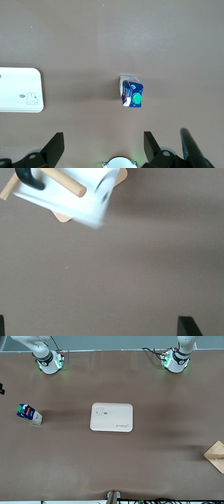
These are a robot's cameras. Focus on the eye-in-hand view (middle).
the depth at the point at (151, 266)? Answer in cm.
57.4
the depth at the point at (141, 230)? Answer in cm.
56.0
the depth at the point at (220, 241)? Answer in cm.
55.5
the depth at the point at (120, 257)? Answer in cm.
57.4
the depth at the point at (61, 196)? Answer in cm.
26.8
